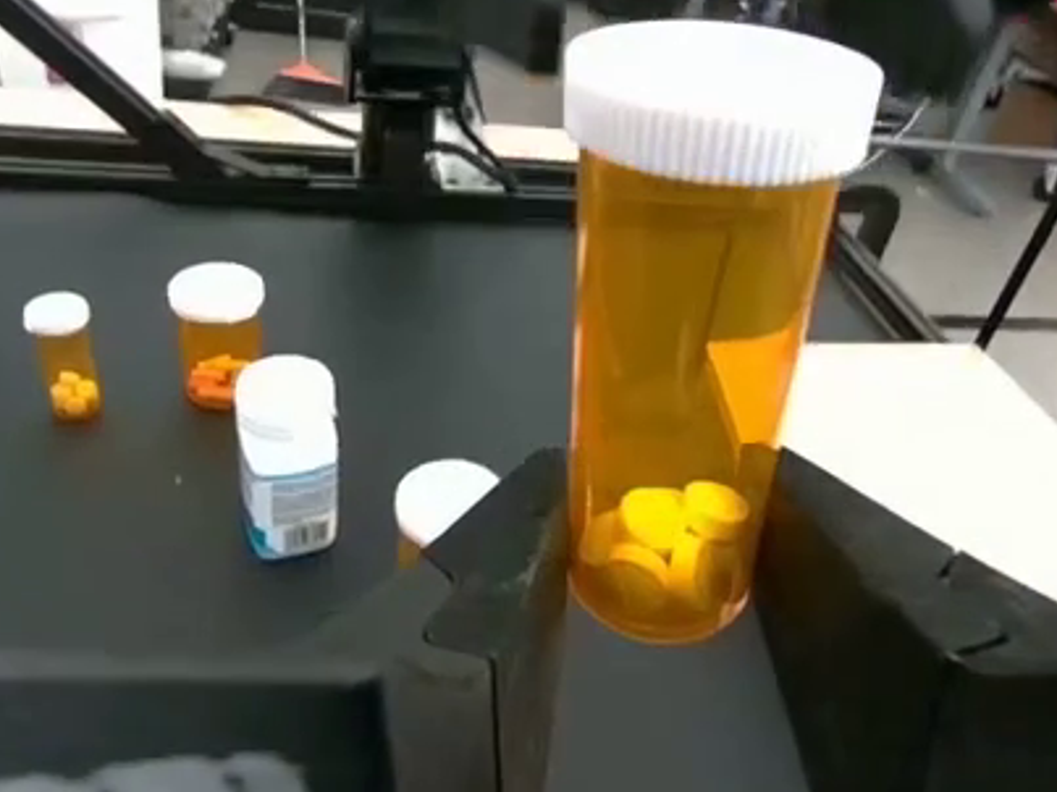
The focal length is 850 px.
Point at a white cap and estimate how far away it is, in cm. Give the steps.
Location: (709, 103)
Edge pixels: (566, 92), (874, 114)
Size in pixels = √((874 − 566)² + (114 − 92)²) = 309 px
True size ≈ 2.5 cm
Depth = focal length × true size / size in pixels = 850 × 2.5 / 309 = 6.9 cm
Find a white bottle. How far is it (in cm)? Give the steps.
Location: (284, 389)
Edge pixels: (282, 357), (292, 553)
Size in pixels = √((292 − 282)² + (553 − 357)²) = 196 px
True size ≈ 8.9 cm
Depth = focal length × true size / size in pixels = 850 × 8.9 / 196 = 38.6 cm
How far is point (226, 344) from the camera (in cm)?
43.4
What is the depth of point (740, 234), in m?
0.070
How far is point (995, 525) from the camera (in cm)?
41.7
